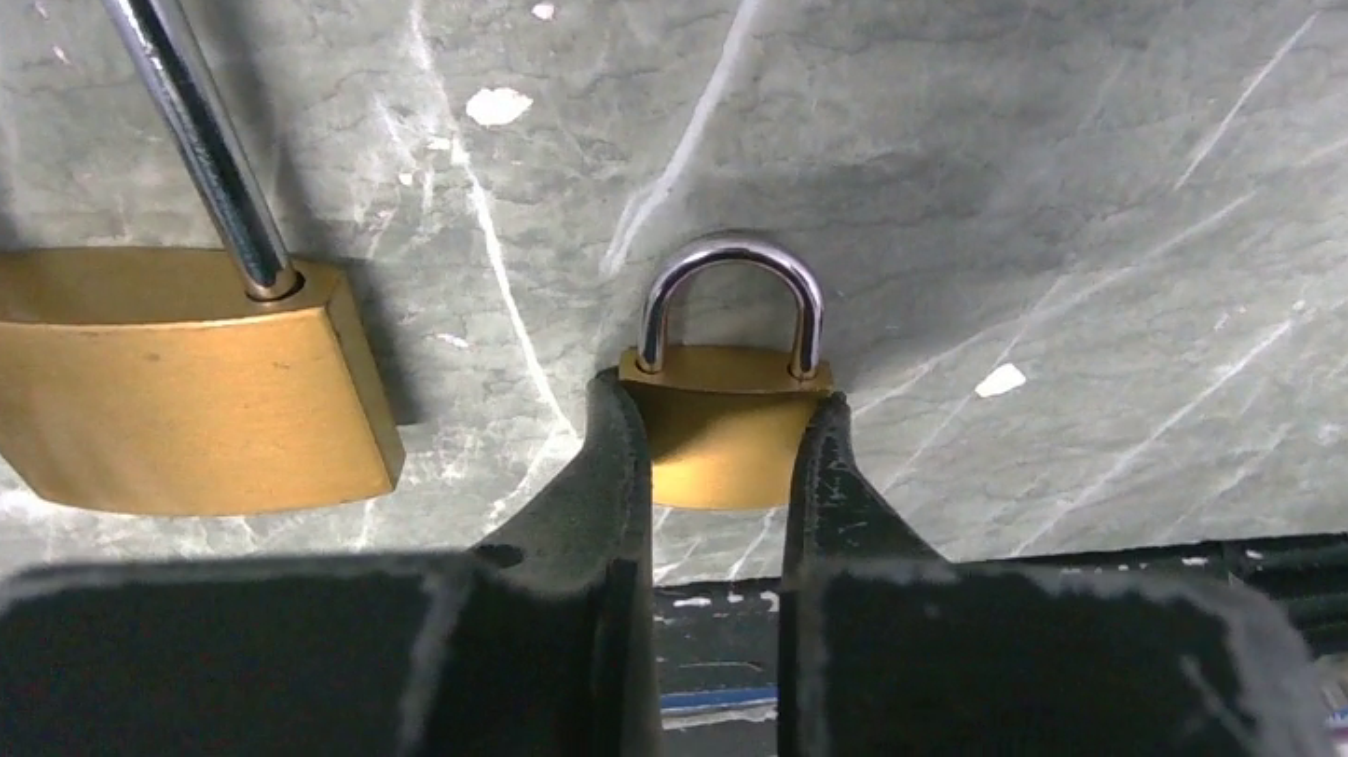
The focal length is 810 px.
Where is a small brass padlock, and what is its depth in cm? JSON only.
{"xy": [729, 398], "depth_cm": 13.6}
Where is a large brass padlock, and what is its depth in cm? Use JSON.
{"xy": [191, 394], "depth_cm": 11.6}
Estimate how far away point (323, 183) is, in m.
0.11
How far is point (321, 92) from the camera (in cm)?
10.4
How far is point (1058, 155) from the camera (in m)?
0.12
